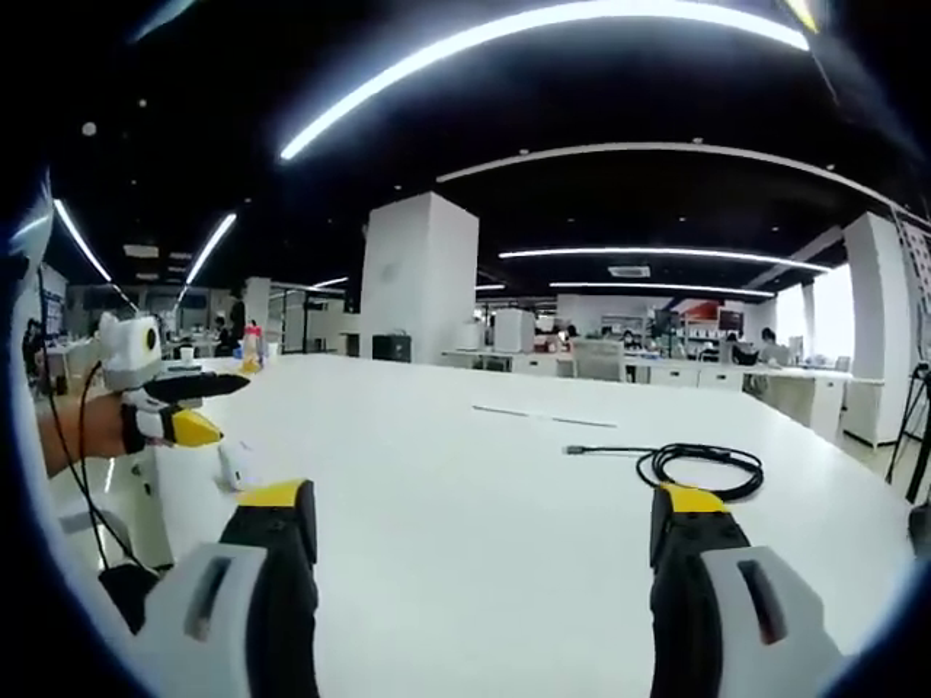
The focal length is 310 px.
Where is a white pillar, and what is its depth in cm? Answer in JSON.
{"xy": [422, 240], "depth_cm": 331.9}
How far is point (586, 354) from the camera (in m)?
2.192
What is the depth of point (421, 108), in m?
1.935
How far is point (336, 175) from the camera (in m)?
2.834
